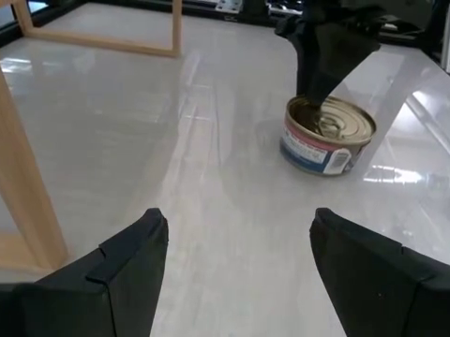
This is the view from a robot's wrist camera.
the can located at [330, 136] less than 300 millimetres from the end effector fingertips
yes
